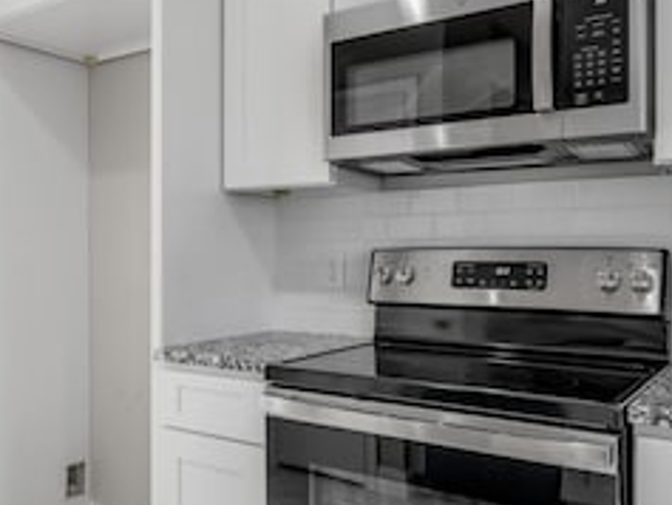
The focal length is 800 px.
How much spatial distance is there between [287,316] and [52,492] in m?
1.36

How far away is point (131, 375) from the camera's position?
3.27 m

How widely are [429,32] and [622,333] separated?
0.90m

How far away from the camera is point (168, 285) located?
2.33 metres

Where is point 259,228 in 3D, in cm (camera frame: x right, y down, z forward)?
(-28, -8, 275)

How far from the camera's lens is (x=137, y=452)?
3249 millimetres

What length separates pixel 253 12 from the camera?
2.47m

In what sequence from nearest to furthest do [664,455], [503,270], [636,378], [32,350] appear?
[664,455]
[636,378]
[503,270]
[32,350]

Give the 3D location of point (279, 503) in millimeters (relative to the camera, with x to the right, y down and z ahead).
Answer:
(-151, 617, 1949)

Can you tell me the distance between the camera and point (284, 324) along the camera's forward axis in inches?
109

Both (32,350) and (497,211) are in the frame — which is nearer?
(497,211)

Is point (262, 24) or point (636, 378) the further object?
point (262, 24)

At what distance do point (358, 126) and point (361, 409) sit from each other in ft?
2.62

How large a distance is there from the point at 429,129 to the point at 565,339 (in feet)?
2.14

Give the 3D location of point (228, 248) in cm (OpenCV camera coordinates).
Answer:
(-37, -1, 259)

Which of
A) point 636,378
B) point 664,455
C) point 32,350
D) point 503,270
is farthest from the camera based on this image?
point 32,350

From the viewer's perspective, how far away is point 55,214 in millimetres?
3218

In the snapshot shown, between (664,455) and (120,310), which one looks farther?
(120,310)

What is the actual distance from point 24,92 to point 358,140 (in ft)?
5.31

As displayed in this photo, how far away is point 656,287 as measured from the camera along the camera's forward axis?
2108mm

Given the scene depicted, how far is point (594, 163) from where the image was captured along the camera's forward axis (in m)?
2.25

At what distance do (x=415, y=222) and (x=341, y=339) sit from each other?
44 centimetres

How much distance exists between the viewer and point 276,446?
194cm
